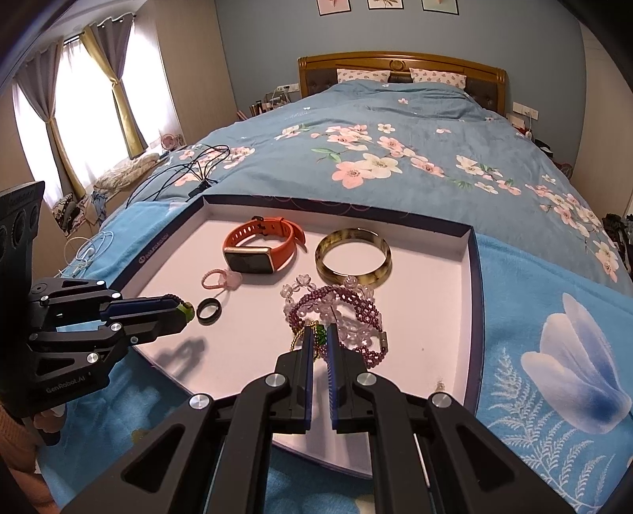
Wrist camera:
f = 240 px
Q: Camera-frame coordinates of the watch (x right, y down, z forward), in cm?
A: [-5.9, -1.2, 19.1]
